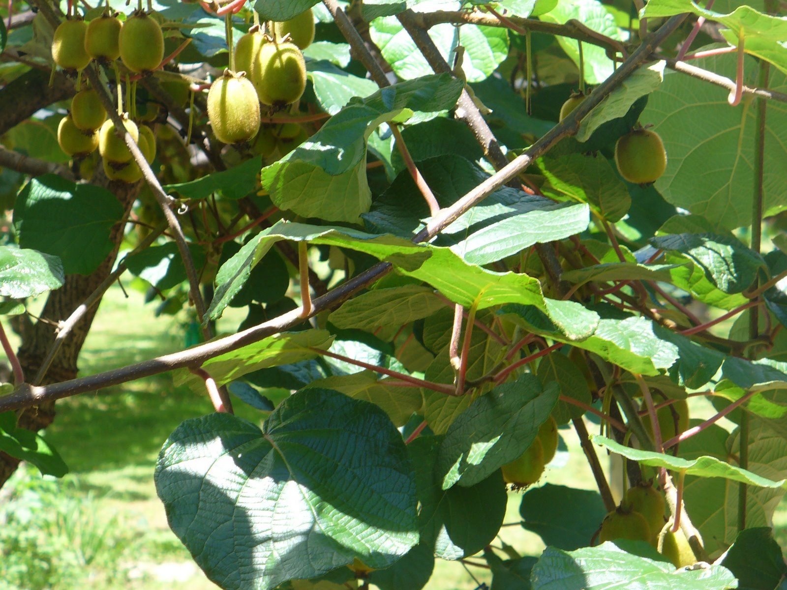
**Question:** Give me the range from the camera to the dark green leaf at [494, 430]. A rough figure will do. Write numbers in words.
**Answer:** Thirty-two inches

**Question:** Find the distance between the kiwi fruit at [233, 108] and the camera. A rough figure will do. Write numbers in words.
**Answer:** Thirty-five inches

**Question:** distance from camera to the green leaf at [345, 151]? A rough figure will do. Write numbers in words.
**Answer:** Thirty inches

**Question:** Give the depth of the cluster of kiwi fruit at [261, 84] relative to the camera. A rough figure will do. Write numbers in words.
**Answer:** Thirty-five inches

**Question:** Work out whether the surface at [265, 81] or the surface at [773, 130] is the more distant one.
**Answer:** The surface at [773, 130]

